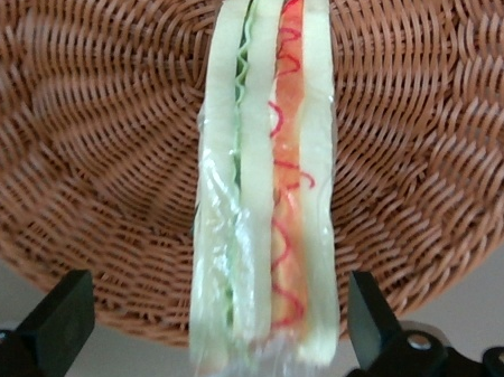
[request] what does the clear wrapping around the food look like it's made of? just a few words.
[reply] thin clear plastic
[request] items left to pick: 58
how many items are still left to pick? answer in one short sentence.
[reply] there are 58 items left to pick.
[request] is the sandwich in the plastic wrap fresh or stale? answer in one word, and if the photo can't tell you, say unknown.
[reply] unknown
[request] Tool tip moves 6 centimetres along its heading. Still short of the round reddish-brown wicker basket at [52, 78] afterwards?
[reply] yes
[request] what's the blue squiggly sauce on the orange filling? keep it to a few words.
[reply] the squiggly sauce is red, not blue
[request] how much do i slide the jaws over and up or down so they're lined up on the round reddish-brown wicker basket at [52, 78]
In centimeters, please.
[reply] left: 9.5 centimetres, then up: 7.2 centimetres
